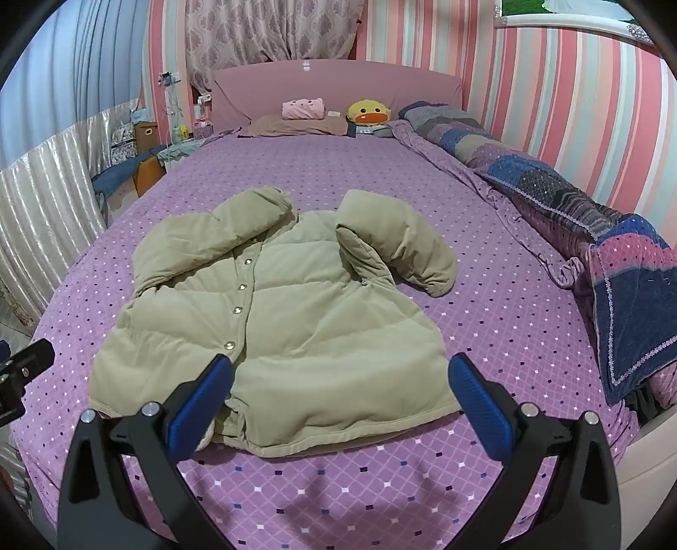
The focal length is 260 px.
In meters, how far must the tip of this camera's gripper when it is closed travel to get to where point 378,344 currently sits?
0.226

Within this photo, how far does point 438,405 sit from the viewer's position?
0.278m

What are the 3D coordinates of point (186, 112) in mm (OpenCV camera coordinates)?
(-1261, -1382, 1576)

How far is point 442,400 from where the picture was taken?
0.281m

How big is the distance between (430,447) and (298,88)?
2026 mm

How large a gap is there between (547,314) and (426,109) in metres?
1.560

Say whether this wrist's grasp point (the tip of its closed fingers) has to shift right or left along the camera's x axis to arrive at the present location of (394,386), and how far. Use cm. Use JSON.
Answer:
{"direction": "right", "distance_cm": 6.1}

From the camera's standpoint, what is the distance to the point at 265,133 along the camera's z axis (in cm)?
140.3

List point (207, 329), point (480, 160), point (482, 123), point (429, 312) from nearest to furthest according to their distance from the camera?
1. point (207, 329)
2. point (429, 312)
3. point (480, 160)
4. point (482, 123)

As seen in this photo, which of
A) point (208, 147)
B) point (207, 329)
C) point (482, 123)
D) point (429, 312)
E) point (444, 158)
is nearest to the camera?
point (207, 329)

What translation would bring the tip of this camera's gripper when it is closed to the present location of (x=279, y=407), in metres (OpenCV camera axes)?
(-0.064, 0.098, 0.121)

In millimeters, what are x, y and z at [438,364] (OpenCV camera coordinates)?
(126, 107, 306)

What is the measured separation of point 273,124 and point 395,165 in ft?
3.086

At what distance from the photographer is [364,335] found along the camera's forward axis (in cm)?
36.1

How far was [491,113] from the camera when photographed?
1.304 meters

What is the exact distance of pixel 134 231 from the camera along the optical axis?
24.39 inches

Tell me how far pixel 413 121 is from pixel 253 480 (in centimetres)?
183.2

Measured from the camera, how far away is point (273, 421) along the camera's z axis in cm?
24.3

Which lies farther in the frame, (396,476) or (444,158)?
(444,158)

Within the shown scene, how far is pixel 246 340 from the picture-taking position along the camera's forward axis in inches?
13.74

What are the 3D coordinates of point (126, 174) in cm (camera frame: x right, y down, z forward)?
(-151.8, -75.0, 129.9)

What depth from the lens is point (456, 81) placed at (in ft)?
4.842

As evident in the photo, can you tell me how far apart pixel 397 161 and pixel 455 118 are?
2.270 ft

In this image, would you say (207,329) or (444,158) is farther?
(444,158)

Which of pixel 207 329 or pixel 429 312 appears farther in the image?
pixel 429 312

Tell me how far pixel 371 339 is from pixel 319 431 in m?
0.148

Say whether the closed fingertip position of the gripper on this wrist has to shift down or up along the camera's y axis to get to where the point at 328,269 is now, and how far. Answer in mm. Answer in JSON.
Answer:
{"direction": "up", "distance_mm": 55}
